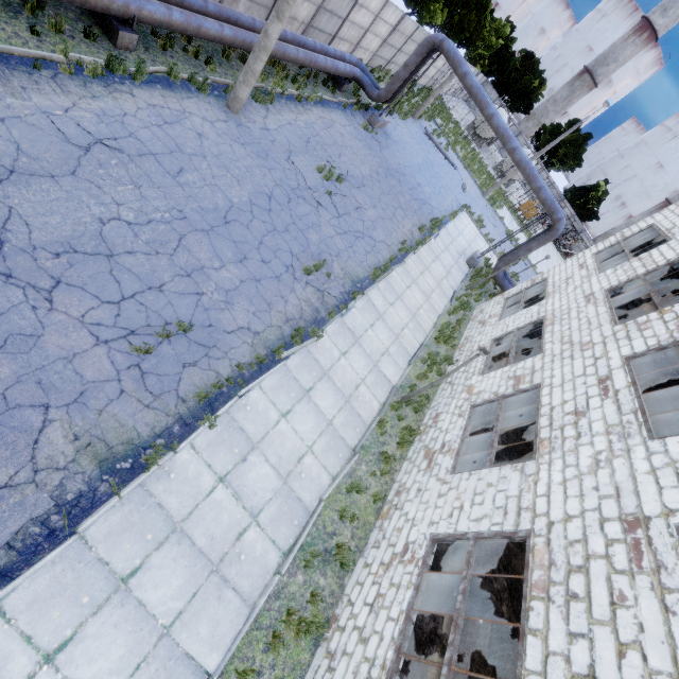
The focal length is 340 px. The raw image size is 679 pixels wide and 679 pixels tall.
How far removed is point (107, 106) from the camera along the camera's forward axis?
27.9ft

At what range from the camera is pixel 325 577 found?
714 cm

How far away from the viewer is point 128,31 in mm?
9375

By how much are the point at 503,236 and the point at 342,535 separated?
30810mm

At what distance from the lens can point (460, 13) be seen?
32438 millimetres

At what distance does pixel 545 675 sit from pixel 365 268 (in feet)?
37.7

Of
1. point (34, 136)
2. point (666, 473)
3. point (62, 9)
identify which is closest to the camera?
point (666, 473)

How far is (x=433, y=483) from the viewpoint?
27.6ft

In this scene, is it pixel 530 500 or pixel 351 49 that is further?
pixel 351 49

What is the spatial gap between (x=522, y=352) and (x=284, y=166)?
15486 millimetres

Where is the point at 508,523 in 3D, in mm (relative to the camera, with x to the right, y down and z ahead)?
(3039, 3306, 6098)

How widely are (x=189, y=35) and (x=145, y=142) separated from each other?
4767 millimetres

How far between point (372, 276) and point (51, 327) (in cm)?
983

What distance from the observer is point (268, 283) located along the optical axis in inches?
377

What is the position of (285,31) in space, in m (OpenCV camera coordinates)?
(-2.29, -13.20, 14.54)

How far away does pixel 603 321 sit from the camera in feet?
31.6

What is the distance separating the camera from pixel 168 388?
21.6 feet

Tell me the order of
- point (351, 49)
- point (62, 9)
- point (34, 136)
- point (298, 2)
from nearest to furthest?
1. point (34, 136)
2. point (62, 9)
3. point (298, 2)
4. point (351, 49)

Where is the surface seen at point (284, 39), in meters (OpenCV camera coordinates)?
(-2.35, -12.90, 14.61)

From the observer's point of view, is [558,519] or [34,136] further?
[34,136]

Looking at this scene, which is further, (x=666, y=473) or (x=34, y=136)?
(x=34, y=136)

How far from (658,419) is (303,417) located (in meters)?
15.7

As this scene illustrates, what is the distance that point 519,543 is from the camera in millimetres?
11570
